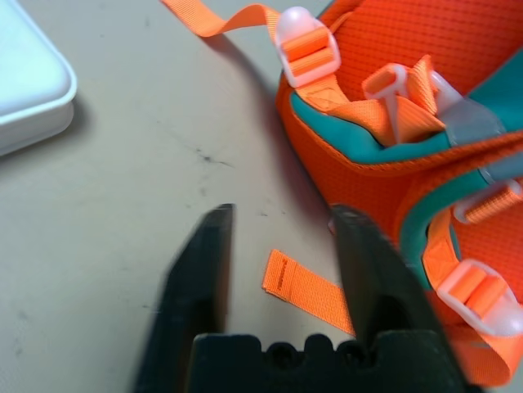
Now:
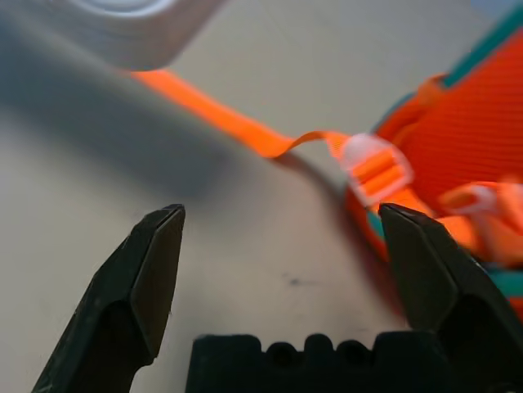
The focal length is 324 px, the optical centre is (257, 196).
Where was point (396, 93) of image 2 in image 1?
hidden
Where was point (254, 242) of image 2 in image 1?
[169, 113]
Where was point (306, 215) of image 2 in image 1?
[232, 102]
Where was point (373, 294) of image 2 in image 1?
[286, 187]
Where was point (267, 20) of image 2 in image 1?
out of view
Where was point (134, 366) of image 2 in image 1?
on the gripper
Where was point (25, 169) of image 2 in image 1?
out of view
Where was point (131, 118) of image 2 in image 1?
out of view
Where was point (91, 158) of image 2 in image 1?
out of view
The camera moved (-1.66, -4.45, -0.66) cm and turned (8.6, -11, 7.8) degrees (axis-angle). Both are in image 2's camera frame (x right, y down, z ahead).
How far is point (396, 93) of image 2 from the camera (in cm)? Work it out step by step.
In image 1: hidden, so can't triangulate
Estimated depth ≈ 39.2 cm
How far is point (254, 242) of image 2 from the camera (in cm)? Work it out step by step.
In image 1: (169, 113)
Lens distortion: small
Without the rotation = (169, 113) rotated by (-8.6, 11, -7.8) degrees = (228, 173)
Disparity in y = 173 − 242 = -69 px
Pixels from centre = 173 − 196 = -23 px
Depth = (focal length × move down − pixels from centre × move ahead) ÷ disparity = (324 × (-4.45) − (-23) × (-0.66)) ÷ (-69) = (-1441.8 − 15.18) ÷ (-69) = -1456.98 ÷ (-69) = 21.1 cm
